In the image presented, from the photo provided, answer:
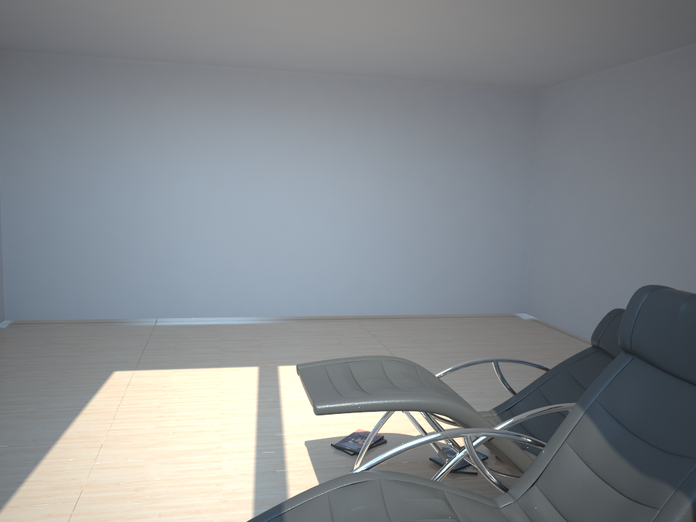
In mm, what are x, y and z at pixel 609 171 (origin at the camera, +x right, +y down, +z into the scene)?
(2736, -936, 6310)

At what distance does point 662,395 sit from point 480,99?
5941 mm

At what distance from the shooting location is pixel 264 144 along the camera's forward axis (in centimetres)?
703

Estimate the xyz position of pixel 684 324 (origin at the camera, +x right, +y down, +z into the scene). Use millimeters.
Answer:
(1199, 226, 2146)

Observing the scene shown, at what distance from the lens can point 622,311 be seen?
348cm

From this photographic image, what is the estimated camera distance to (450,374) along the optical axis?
532cm

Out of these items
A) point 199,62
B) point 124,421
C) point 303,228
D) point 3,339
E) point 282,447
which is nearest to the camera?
point 282,447

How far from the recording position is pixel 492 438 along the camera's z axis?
8.76ft

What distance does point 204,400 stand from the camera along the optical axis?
449cm

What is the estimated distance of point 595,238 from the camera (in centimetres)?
653

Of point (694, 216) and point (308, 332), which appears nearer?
point (694, 216)

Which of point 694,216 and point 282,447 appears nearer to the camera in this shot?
point 282,447

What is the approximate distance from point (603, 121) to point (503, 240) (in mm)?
1992

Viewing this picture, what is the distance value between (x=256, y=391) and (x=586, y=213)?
419 cm

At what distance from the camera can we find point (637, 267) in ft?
19.3

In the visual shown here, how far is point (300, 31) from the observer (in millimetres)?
5203

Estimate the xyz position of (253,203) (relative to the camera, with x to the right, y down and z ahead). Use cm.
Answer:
(-111, -68, 709)

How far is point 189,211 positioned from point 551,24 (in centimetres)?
427

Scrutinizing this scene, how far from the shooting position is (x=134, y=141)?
6726 millimetres

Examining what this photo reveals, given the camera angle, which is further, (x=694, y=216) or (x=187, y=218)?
(x=187, y=218)

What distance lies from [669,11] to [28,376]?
5.65m

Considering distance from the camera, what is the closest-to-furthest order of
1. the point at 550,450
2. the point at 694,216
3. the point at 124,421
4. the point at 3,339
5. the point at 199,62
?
the point at 550,450 < the point at 124,421 < the point at 694,216 < the point at 3,339 < the point at 199,62

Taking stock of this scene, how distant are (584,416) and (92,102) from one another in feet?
20.0
